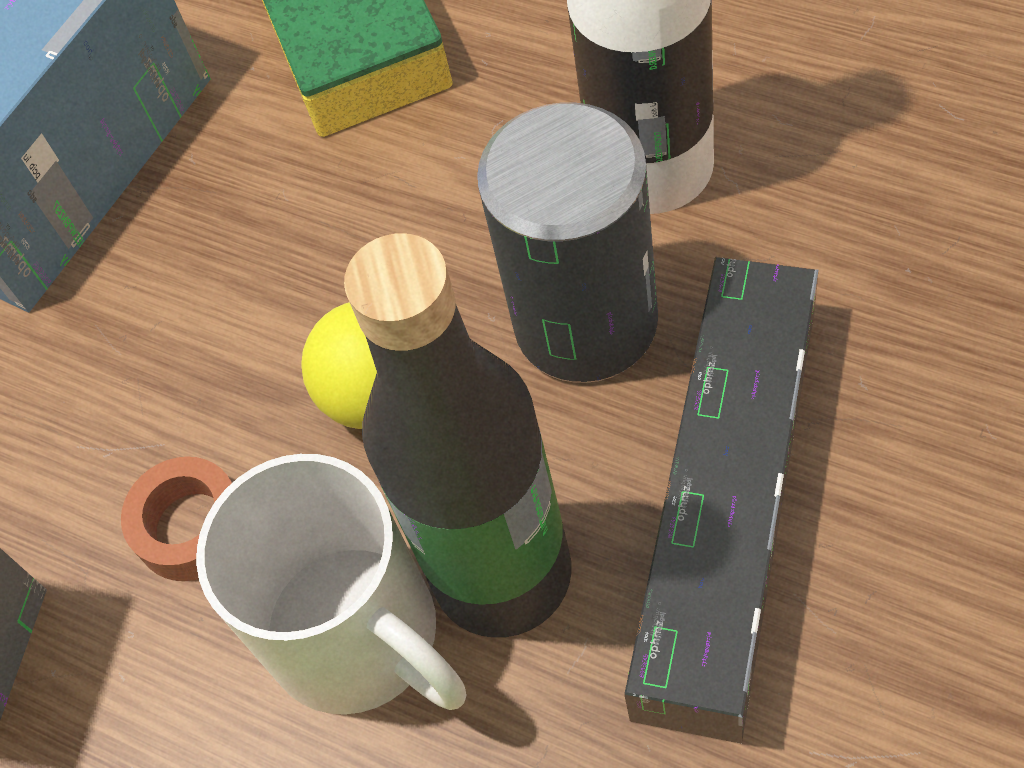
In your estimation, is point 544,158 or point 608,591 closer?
point 544,158

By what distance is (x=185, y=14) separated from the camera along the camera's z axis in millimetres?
811

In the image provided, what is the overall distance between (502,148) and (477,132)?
0.539ft

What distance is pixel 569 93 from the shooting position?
0.751 metres

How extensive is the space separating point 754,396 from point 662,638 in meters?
0.110

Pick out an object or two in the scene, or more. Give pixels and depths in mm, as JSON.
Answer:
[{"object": "mug", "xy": [310, 572], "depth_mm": 639}]

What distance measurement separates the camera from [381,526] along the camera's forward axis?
0.599 m

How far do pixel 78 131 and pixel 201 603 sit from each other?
23.5cm

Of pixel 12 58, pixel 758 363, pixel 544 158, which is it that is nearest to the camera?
pixel 544 158

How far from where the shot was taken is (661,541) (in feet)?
1.933

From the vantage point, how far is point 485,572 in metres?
0.555

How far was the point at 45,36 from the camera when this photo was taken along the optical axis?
68.2cm

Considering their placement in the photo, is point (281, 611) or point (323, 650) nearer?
point (323, 650)

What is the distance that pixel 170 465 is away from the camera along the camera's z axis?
0.656m

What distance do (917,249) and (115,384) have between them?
1.237 ft

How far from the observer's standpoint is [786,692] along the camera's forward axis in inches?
23.34

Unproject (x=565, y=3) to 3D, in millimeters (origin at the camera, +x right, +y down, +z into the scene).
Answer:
(28, -198, 780)

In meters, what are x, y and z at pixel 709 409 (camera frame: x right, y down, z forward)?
(0.081, 0.010, 0.614)
